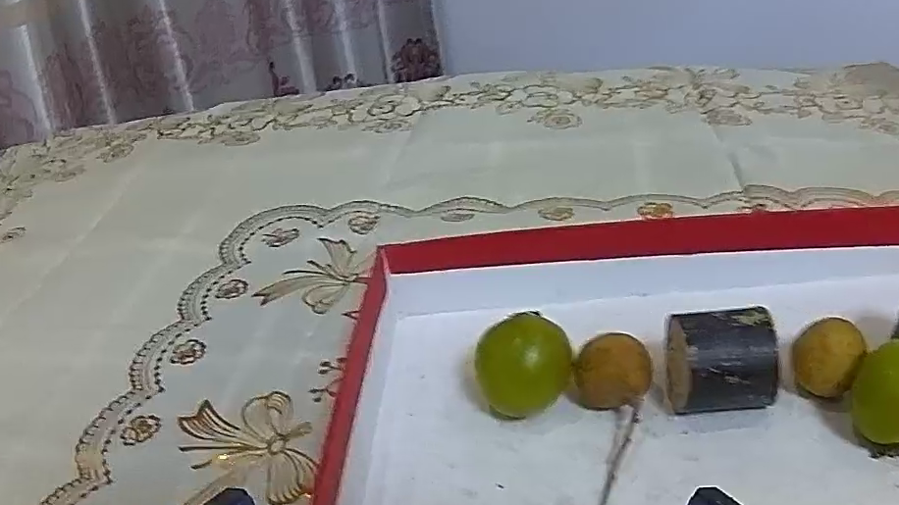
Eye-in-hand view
Prompt: With fingers that open to 0.047 m, is the brown longan near (609, 369) narrow enough for the gripper to close around it? (yes/no)
Response: yes

Prompt: For the brown longan near (609, 369) to end up horizontally centred in the image, which way sideways does it need to move?
Response: left

Prompt: In the camera view, which way is the brown longan near (609, 369) from the red tray near (343, 416): left or right?
Response: right

Prompt: Going by the image alone, is the red tray near (343, 416) on the right or the left of the green round fruit near (521, 364)?
Response: left

